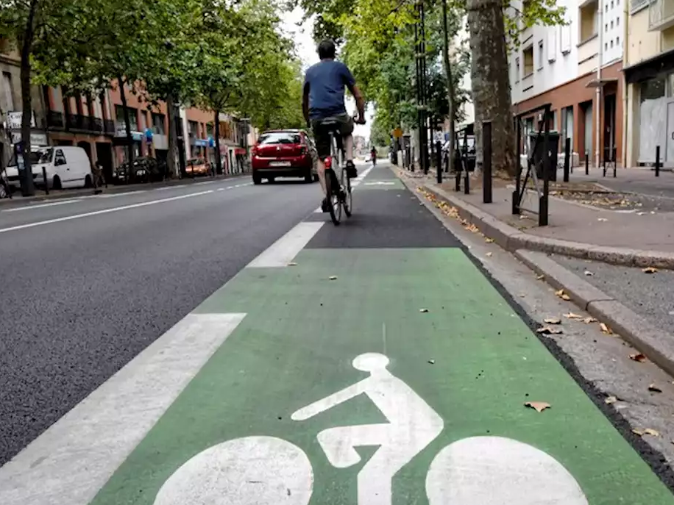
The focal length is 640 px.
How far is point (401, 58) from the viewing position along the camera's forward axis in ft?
102

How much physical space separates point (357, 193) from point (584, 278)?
416 inches

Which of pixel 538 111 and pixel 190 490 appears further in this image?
pixel 538 111

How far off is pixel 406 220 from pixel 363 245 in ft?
8.06

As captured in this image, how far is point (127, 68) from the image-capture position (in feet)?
90.0

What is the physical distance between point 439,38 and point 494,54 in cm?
1826

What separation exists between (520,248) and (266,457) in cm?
439

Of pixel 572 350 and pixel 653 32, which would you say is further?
pixel 653 32

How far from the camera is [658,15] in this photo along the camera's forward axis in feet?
64.3

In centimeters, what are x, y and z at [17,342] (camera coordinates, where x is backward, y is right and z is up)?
(-362, -177, -50)

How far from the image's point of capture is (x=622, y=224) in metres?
6.78

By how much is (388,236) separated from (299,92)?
7382 centimetres

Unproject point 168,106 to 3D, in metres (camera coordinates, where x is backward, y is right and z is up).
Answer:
(-39.33, -10.22, 8.92)

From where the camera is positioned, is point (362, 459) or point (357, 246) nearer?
point (362, 459)

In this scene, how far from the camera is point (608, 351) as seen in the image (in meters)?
3.13

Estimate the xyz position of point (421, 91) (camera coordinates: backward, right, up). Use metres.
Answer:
(-26.45, 3.51, 6.70)

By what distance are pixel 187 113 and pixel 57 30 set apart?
41476 mm

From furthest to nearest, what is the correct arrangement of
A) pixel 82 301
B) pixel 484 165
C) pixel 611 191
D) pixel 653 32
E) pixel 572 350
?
pixel 653 32, pixel 611 191, pixel 484 165, pixel 82 301, pixel 572 350

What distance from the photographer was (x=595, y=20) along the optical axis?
26.2 m

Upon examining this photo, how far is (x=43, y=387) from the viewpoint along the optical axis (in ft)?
9.58

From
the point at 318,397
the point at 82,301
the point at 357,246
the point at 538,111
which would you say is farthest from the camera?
the point at 538,111

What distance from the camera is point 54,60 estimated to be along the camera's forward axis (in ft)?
83.4

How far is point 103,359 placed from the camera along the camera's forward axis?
3282 mm
